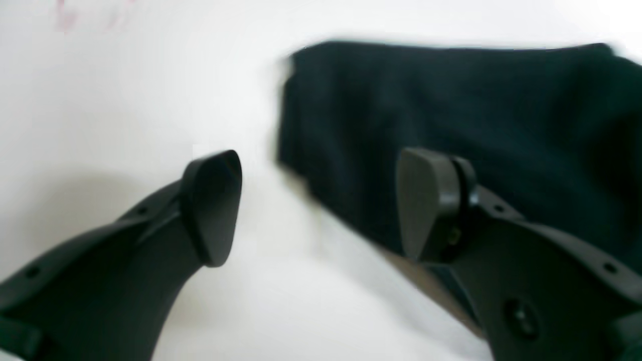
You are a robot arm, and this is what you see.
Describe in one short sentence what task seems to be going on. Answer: The gripper seems to be handling a piece of dark cloth, perhaps to fold or spread it.
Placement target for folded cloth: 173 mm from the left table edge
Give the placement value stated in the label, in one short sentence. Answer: The stated placement value is 173 mm.
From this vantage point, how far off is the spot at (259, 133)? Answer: 21.4 centimeters.
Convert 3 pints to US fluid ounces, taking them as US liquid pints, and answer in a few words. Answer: 48 US fluid ounces
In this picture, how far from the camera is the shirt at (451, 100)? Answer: 21.3 centimeters.
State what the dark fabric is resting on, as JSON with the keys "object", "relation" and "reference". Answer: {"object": "dark fabric", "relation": "on", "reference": "white surface"}
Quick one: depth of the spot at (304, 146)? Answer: 20.3 centimeters.
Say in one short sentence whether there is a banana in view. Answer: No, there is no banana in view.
